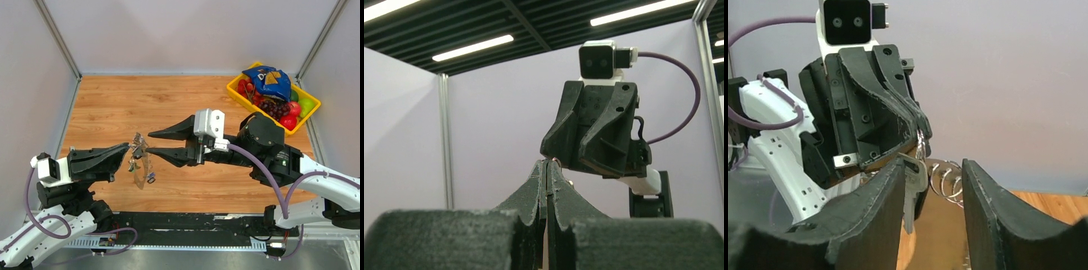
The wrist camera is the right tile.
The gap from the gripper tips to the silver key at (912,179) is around 37mm.
